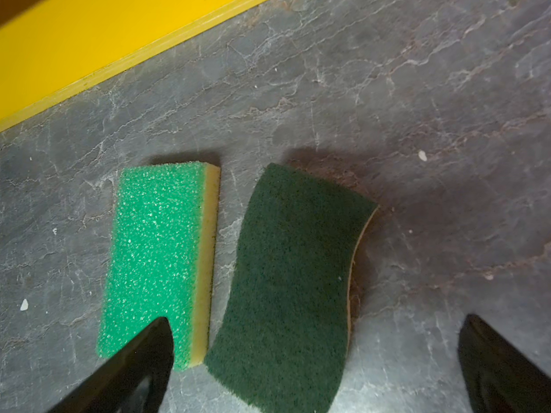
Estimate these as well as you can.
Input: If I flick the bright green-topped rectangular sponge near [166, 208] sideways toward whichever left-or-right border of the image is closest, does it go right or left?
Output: Left.
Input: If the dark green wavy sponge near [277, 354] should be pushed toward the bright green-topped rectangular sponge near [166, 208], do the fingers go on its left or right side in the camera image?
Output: Right.
